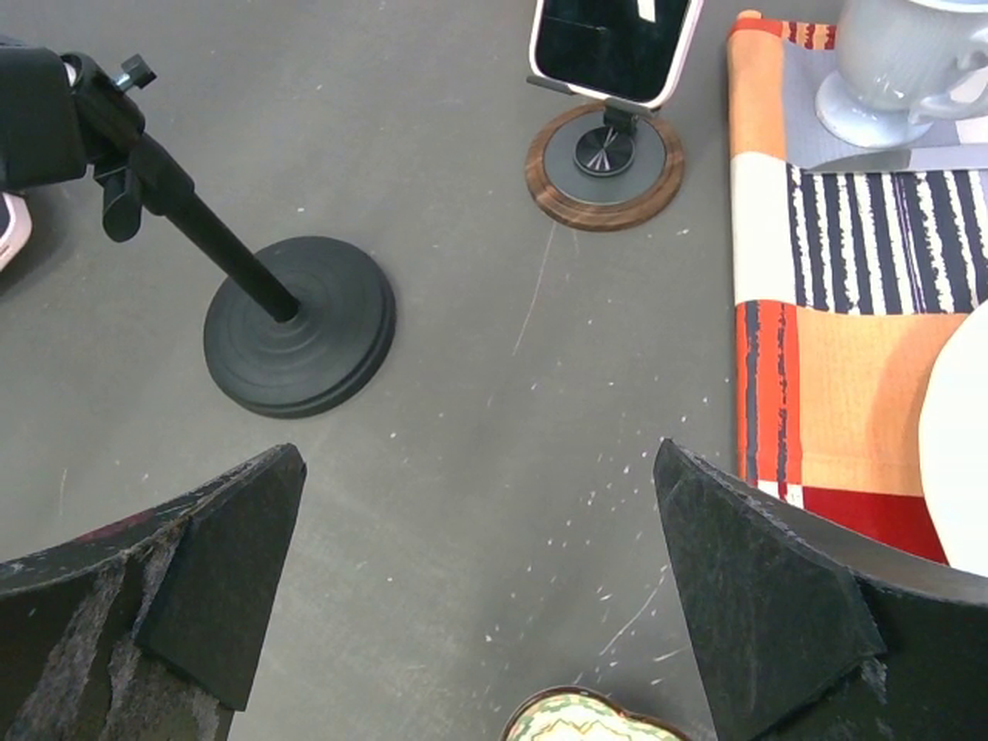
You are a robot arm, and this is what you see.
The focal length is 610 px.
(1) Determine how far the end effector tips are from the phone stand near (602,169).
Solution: approximately 256 mm
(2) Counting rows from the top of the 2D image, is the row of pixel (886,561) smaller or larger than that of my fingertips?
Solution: larger
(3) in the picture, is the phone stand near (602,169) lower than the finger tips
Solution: no
